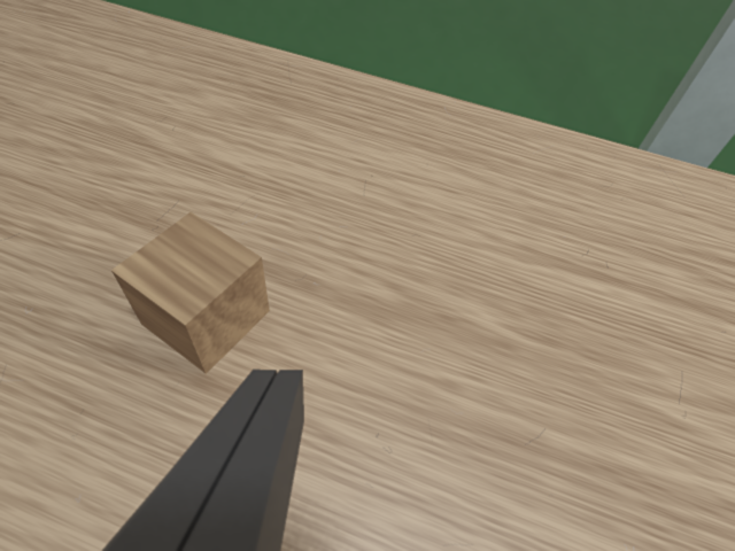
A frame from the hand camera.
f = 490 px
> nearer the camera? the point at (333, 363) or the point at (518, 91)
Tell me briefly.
The nearer one is the point at (333, 363).
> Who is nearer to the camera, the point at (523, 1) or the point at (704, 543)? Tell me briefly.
The point at (704, 543) is the nearer one.
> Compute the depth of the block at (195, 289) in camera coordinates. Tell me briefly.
Depth: 16.9 centimetres.
